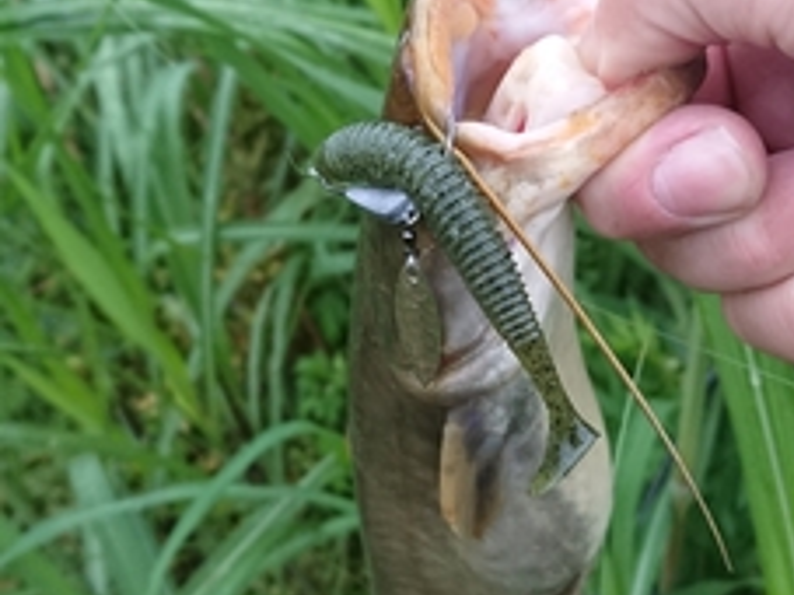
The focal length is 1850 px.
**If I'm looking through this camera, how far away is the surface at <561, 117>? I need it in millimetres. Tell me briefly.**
It's roughly 330 millimetres from the lens.

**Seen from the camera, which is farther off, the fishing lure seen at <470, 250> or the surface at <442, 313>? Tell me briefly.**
The surface at <442, 313> is further away.

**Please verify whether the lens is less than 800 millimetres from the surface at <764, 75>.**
Yes

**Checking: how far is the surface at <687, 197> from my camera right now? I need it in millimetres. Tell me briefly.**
Around 342 millimetres.

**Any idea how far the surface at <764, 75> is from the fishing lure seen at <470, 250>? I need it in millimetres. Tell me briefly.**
About 119 millimetres.

